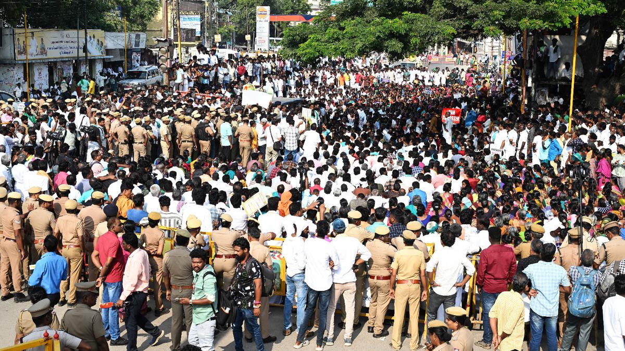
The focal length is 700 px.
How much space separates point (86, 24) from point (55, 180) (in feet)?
77.3

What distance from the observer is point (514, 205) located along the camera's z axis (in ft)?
37.6

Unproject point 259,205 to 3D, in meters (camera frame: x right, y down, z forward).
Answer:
(-0.76, 0.44, 10.16)

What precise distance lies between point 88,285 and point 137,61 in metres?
40.0

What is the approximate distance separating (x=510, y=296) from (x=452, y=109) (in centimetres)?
1332

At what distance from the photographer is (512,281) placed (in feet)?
26.7

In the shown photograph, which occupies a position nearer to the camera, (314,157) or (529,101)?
(314,157)

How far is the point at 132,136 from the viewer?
15922mm

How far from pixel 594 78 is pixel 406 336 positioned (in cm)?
1591

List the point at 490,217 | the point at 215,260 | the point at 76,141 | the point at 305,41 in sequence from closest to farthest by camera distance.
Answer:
the point at 215,260
the point at 490,217
the point at 76,141
the point at 305,41

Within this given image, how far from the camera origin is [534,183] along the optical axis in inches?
506

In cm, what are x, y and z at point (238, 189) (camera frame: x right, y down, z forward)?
(-117, 22, 1104)

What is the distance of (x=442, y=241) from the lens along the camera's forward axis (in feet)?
26.8

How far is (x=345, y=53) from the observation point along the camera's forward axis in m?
17.5

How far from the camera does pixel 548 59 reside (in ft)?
74.9

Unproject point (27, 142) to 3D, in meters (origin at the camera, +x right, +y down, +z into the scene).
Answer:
(-6.16, -0.71, 15.20)

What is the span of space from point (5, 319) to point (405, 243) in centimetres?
526

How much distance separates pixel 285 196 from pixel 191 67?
2090 cm

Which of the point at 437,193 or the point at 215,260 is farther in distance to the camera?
the point at 437,193

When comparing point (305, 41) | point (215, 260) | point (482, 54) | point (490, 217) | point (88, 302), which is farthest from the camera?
point (482, 54)

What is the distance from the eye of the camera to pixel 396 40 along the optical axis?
57.0 feet

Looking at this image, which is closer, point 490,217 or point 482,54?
point 490,217

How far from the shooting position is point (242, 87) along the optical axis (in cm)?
2850
